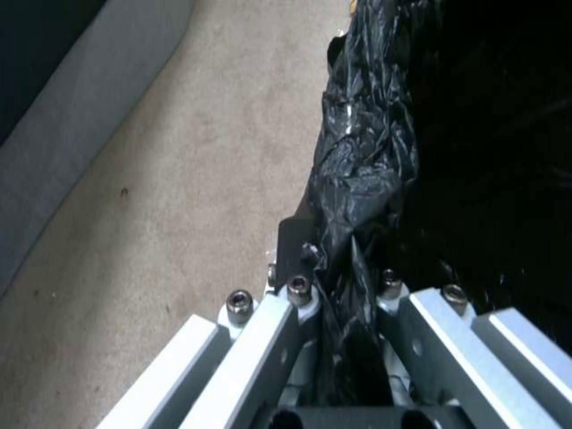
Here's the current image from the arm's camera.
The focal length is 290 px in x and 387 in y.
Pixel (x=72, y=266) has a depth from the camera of 57.8 cm.
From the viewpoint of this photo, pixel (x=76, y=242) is 60.2 cm away.
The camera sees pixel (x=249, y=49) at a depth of 77.2 cm.
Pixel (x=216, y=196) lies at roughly 58.6 cm from the camera.
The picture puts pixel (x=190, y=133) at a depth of 67.6 cm.
